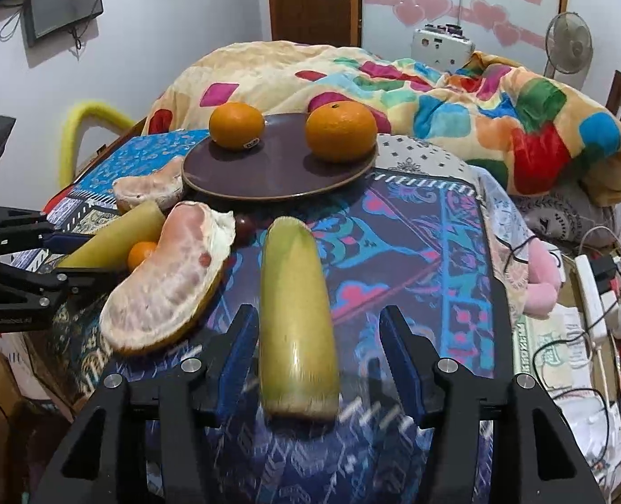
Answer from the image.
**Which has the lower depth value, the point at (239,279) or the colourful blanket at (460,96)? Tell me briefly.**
Looks like the point at (239,279).

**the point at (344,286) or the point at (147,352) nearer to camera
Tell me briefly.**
It looks like the point at (147,352) is nearer.

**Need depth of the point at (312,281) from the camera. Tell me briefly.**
The camera is 13.8cm from the point at (312,281).

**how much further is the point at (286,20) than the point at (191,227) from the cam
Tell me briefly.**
Just about 176.9cm.

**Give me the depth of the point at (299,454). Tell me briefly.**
Around 10.4cm.

